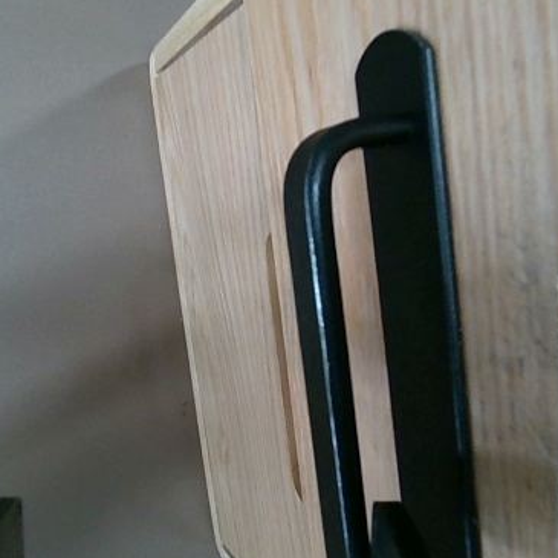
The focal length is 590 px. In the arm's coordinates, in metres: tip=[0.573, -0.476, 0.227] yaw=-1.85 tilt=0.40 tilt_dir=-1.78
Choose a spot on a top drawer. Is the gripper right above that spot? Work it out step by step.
Top drawer: at (248, 297)
Spot straight below the gripper: (73, 329)
Offset right in the image ≈ 0.069 m
Offset up in the image ≈ 0.030 m
Image right, in the arm's axes = (cos(yaw), sin(yaw)) = (cos(-1.85), sin(-1.85)) = (-0.276, -0.961)
Image up, in the arm's axes = (-sin(yaw), cos(yaw)) = (0.961, -0.276)
Move = offset right * image right + offset up * image up = 0.069 * (-0.276, -0.961) + 0.030 * (0.961, -0.276) = (0.010, -0.075) m
Target = tip + move = (0.573, -0.476) + (0.010, -0.075) = (0.583, -0.551) m
Distance to move = sqrt(0.010^2 + (-0.075)^2) = 0.076 m
Lined up (within 0.02 m)? 0.076 >= 0.02, so no
